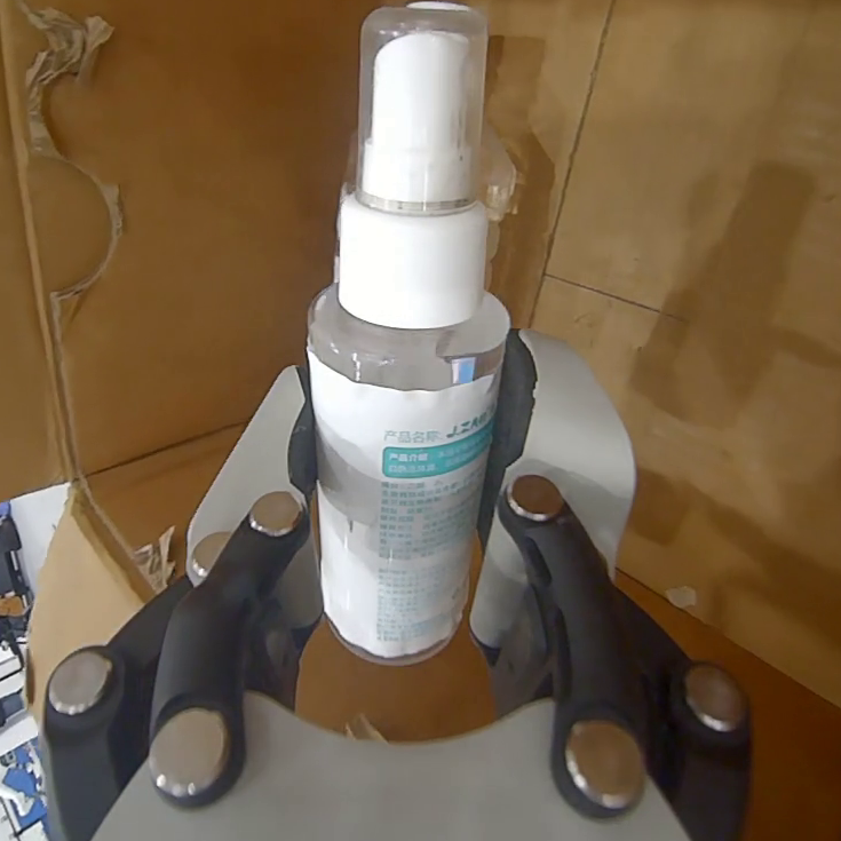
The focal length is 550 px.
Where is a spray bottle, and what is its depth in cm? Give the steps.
Location: (409, 332)
Edge pixels: (309, 316), (502, 346)
Apparent size = √((502 − 309)² + (346 − 316)²) = 195 px
Real size ≈ 3.6 cm
Distance = focal length × real size / apparent size = 550 × 3.6 / 195 = 10.2 cm
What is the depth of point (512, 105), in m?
0.212
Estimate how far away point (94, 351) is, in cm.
22.1
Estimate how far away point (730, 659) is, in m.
0.195
